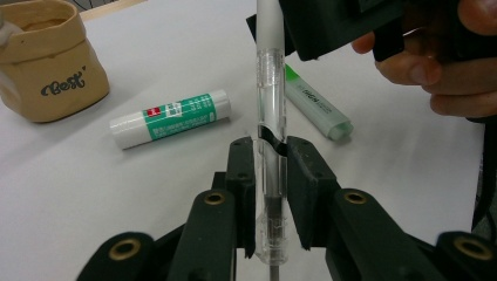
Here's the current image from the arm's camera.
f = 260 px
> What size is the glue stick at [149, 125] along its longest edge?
9.5cm
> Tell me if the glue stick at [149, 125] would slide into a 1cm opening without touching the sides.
nope
